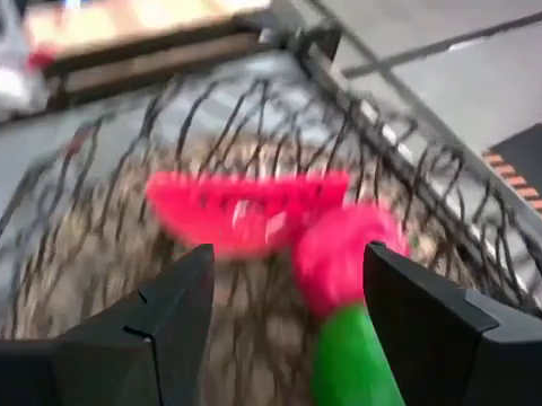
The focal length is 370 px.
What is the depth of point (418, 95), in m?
1.719
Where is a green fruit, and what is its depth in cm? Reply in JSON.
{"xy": [352, 379], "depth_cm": 19.5}
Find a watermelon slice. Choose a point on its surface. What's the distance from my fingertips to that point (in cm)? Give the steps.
Where the fingertips would meet: pixel (297, 261), depth ≈ 10.9 cm
Watermelon slice: pixel (237, 213), depth ≈ 24.9 cm
Forward = object depth - fingertip depth = 24.9 - 10.9 = 14.0 cm
Right of the fingertips ≈ -2.7 cm
Down from the fingertips ≈ -0.9 cm
Straight-line distance = √(forward² + right² + down²) = √(14.0² + (-2.7)² + (-0.9)²) = 14.3 cm
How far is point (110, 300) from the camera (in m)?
0.264
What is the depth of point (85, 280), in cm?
26.8
